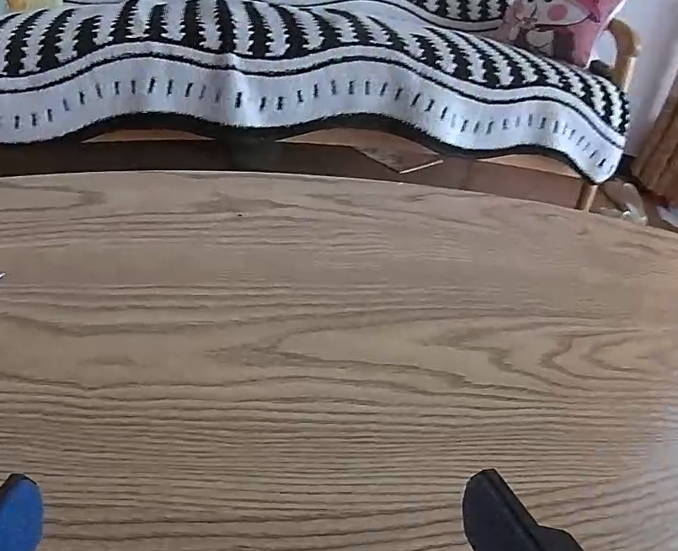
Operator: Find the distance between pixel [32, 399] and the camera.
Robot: 0.212 m
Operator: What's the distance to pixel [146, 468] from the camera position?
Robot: 0.198 m
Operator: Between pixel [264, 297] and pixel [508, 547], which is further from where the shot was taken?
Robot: pixel [264, 297]
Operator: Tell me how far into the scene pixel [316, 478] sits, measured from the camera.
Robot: 0.213 m
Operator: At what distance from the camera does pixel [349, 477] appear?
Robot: 0.217 m
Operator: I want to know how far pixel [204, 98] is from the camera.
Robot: 0.833 m
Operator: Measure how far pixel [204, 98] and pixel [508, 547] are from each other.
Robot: 0.865 m
